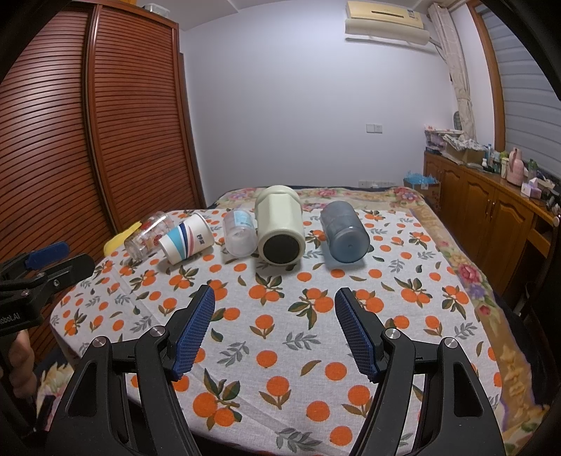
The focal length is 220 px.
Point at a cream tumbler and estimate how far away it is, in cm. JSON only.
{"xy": [281, 241], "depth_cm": 30.1}
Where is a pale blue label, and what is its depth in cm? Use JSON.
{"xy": [242, 219], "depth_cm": 36.4}
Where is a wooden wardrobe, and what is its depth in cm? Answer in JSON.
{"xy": [98, 151], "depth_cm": 63.1}
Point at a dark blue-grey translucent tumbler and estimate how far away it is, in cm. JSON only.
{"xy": [347, 236], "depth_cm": 29.3}
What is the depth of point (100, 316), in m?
0.234
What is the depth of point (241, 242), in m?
0.347
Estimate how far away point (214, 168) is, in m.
2.410
